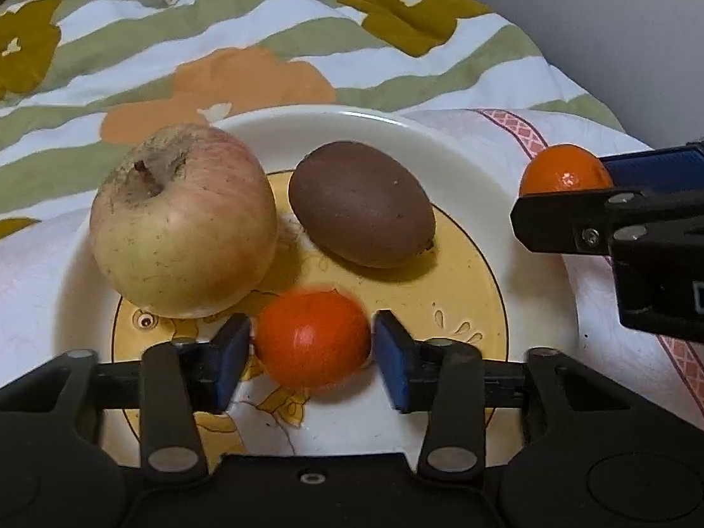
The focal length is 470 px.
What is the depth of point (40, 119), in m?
0.577
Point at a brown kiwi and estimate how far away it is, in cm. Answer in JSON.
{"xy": [361, 208], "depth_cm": 18.4}
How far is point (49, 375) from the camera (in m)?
0.086
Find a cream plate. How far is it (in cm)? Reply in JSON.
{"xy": [459, 191], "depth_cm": 20.9}
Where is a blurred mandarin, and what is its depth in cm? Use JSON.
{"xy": [313, 338], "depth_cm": 14.3}
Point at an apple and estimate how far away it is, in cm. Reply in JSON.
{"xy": [183, 221], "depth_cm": 15.1}
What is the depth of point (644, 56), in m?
0.598
